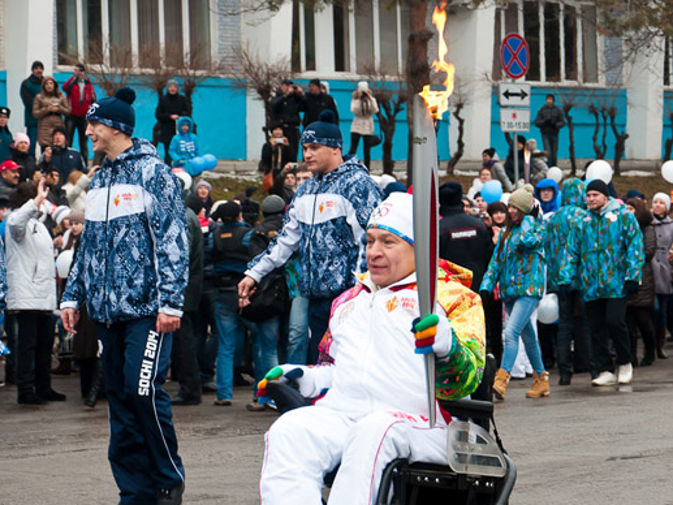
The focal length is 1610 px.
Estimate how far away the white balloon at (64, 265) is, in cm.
1656.2
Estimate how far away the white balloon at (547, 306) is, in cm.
1792.2
